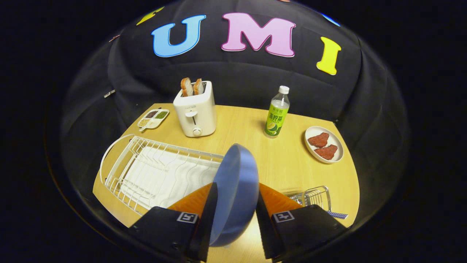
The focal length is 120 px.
> The green-labelled bottle: how wide?
A: 8.8 centimetres
B: 5.9 centimetres
B
> Compare the depth of the green-labelled bottle and the small sectioned dish. Which is farther?
A: the small sectioned dish
B: the green-labelled bottle
A
